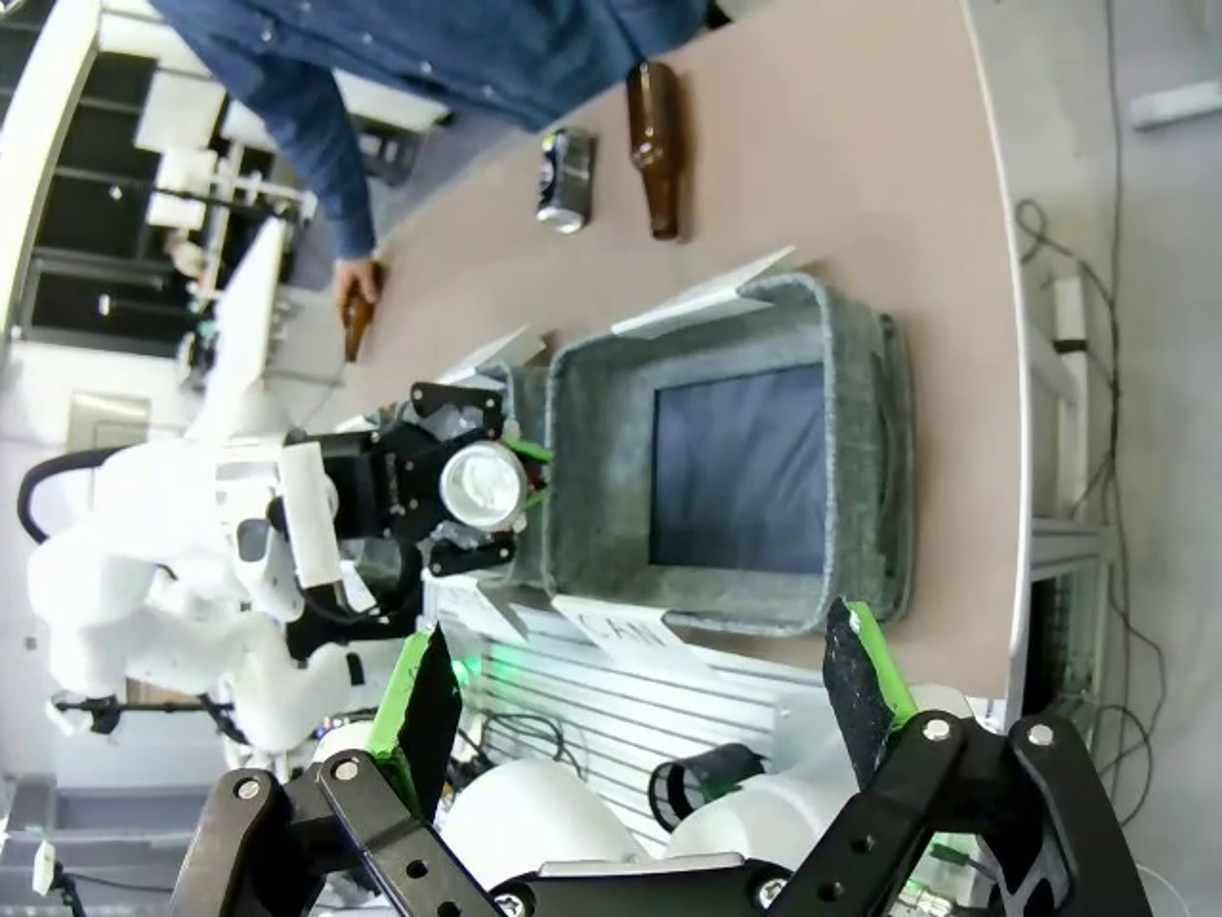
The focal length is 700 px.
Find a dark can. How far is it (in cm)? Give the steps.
Pixel: (562, 180)
Opposite edges: (541, 178), (593, 182)
Span in the image = sqrt((593 - 541)^2 + (182 - 178)^2) = 52 px
True span ≈ 5.8 cm
Depth = focal length * true span / span in the image = 700 * 5.8 / 52 = 78.1 cm
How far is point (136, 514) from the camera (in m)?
0.43
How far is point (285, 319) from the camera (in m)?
2.13
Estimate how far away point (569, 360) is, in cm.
59.8
